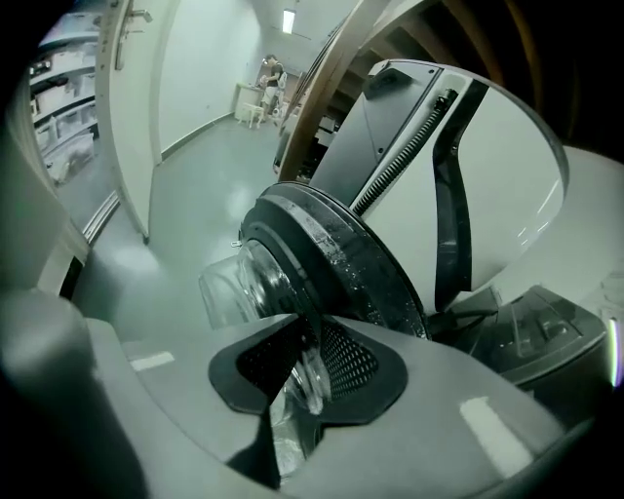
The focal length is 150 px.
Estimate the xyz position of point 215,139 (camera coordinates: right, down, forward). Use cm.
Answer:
(-126.2, -136.3, 149.3)

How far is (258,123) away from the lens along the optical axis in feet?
7.82

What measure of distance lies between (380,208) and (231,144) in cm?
207.7

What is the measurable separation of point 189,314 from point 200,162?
4.512 ft

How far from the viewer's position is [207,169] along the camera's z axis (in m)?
1.10

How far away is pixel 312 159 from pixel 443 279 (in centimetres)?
146.4

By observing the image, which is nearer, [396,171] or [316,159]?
[396,171]

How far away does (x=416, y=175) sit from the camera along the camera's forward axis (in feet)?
0.81

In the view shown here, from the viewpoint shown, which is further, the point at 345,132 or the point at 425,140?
the point at 345,132

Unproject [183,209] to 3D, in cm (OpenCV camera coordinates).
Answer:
(-85.2, -22.9, 78.3)

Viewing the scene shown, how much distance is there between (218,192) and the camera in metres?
1.00

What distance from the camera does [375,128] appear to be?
30.6cm

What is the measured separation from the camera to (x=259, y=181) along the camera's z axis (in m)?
1.28

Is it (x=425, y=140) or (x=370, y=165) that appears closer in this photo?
(x=425, y=140)

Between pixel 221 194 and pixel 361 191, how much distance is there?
3.485 feet

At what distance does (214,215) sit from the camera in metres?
0.86

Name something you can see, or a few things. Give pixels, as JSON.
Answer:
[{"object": "bulging glass", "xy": [229, 286]}]

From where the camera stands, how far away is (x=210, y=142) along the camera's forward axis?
1.40 m
